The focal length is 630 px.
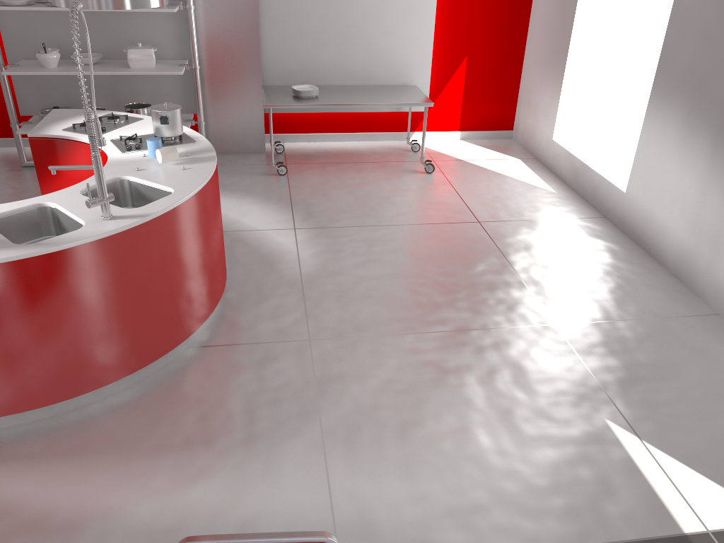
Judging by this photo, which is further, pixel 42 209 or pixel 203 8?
pixel 203 8

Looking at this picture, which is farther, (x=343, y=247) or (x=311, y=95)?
(x=311, y=95)

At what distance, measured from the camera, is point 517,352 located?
3.57 m

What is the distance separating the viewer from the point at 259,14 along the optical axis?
5.81 m

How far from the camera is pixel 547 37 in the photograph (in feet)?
20.3

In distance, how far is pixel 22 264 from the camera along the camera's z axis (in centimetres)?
259

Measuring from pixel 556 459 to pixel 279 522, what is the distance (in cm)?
127

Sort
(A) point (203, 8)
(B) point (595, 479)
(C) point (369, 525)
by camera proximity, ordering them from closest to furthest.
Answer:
1. (C) point (369, 525)
2. (B) point (595, 479)
3. (A) point (203, 8)

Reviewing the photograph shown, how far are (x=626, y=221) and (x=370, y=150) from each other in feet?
9.04

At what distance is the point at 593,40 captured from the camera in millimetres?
5756

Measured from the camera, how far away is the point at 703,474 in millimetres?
2805

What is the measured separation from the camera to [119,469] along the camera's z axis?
273 cm

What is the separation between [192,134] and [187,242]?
1.11 meters

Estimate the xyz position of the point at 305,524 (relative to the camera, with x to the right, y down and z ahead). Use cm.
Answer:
(-23, 101, 251)

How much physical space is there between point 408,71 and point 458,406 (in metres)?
4.18

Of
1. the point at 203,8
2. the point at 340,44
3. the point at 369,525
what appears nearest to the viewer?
the point at 369,525

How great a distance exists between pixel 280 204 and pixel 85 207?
2412mm

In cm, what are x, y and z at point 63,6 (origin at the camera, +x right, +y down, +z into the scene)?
(-164, -146, 345)

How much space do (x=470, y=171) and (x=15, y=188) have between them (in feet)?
13.6

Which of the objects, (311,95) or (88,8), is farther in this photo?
(311,95)

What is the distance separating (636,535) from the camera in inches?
98.9

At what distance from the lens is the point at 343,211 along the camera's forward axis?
5.22m

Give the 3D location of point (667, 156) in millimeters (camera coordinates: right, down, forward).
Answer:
(2157, -812, 4433)
